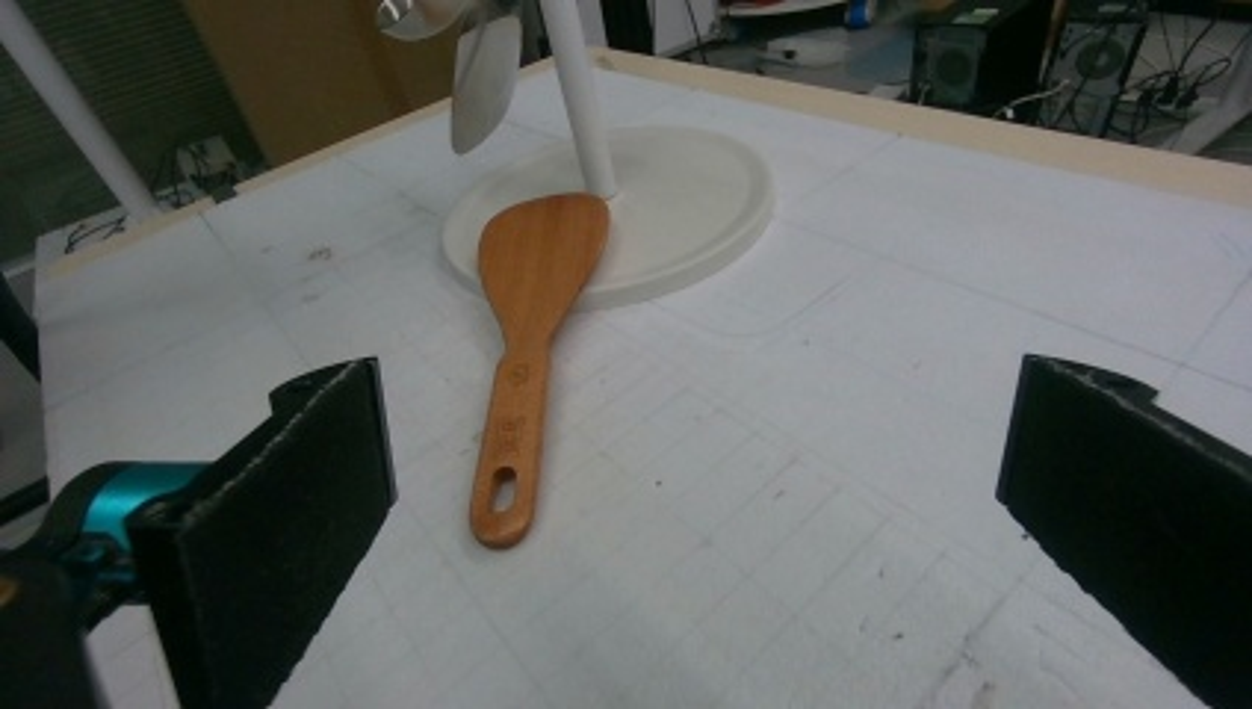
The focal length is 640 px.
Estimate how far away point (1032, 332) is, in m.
0.269
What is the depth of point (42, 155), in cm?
230.0
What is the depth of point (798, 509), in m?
0.223
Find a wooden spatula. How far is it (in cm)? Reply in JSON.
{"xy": [541, 246], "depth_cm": 34.9}
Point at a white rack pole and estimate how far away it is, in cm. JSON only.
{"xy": [45, 69], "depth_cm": 181.5}
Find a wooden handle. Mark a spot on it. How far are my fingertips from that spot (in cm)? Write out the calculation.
Where the fingertips would meet: at (676, 391), depth ~ 11.2 cm
Wooden handle: at (509, 456), depth ~ 25.0 cm
Ahead = object depth - fingertip depth = 25.0 - 11.2 = 13.8 cm
Right of the fingertips ~ -5.4 cm
Down from the fingertips ~ 3.3 cm
Distance = sqrt(ahead**2 + right**2 + down**2) = sqrt(13.8**2 + (-5.4)**2 + 3.3**2) = 15.2 cm
